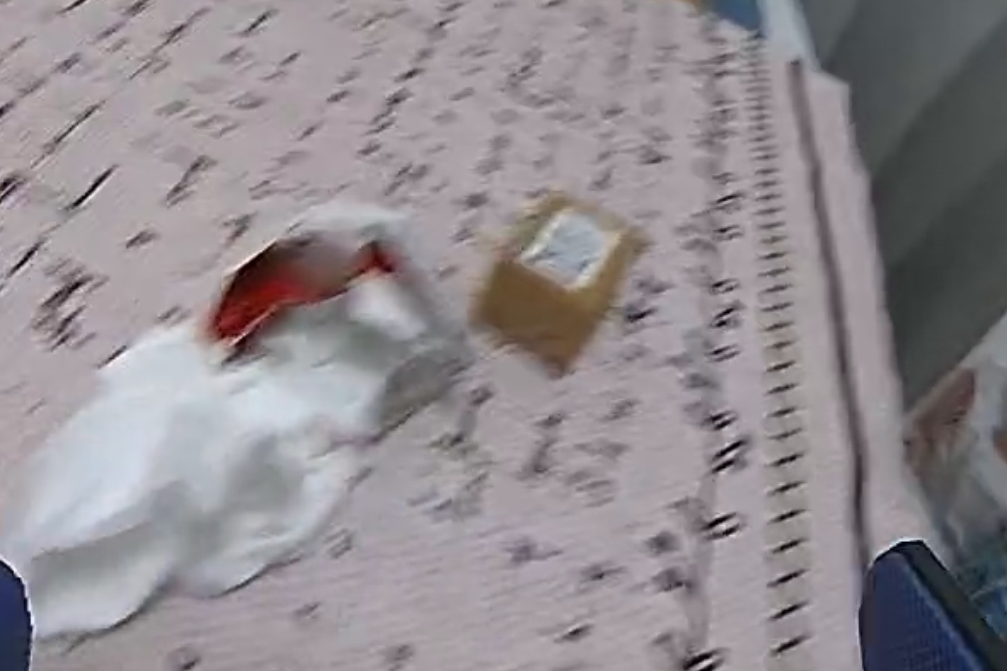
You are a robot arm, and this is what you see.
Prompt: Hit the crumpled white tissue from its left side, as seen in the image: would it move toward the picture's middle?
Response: yes

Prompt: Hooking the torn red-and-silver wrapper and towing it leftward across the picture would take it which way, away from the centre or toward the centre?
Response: away from the centre

